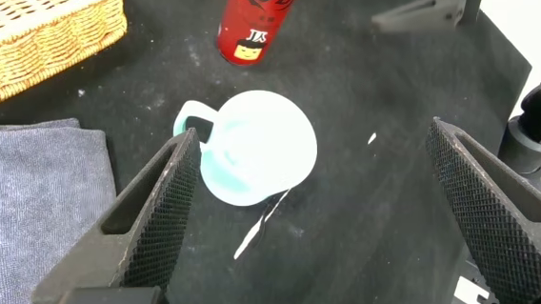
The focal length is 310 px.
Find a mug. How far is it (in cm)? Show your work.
Pixel: (256, 146)
Edges: (226, 103), (281, 190)
Apparent size = √((281 - 226)² + (190 - 103)²) = 103 px
Physical size ≈ 7.4 cm
Distance from the camera = focal length · physical size / apparent size = 310 · 7.4 / 103 = 22.3 cm
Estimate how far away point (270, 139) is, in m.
0.226
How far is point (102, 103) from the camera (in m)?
0.275
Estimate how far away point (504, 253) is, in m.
0.080
